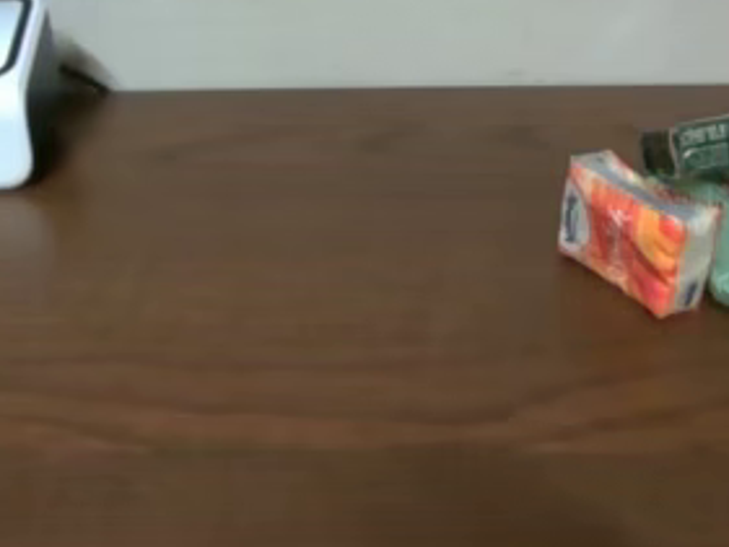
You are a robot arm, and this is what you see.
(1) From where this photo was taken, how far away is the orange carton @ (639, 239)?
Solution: Around 14.6 in.
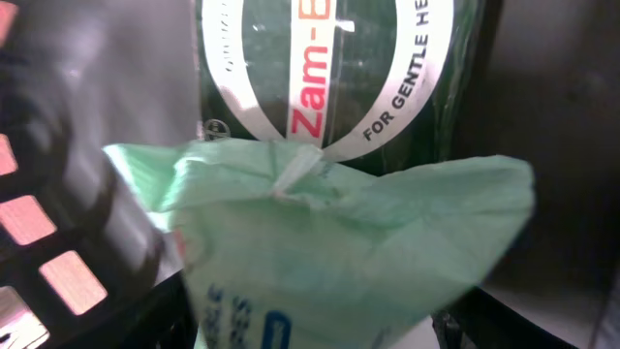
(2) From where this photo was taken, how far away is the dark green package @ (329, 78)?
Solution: Around 2.7 in.
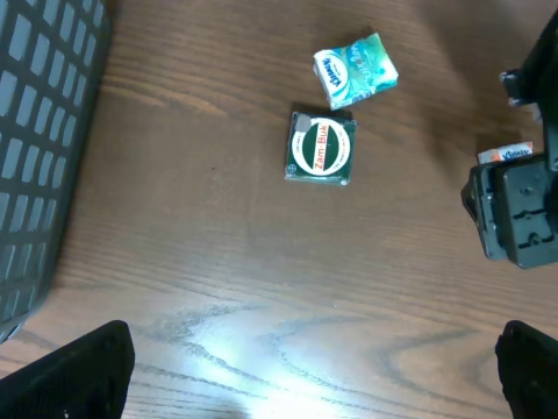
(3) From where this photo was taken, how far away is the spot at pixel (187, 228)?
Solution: Around 14.8 in.
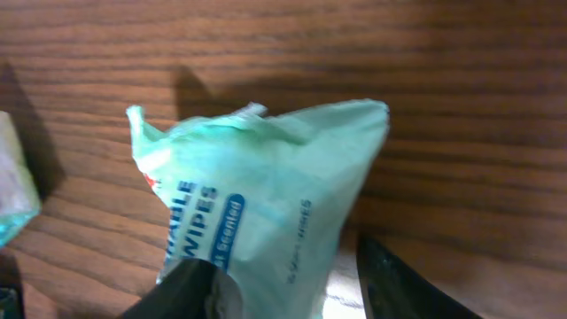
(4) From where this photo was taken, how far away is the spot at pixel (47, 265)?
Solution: Around 5.5 in.
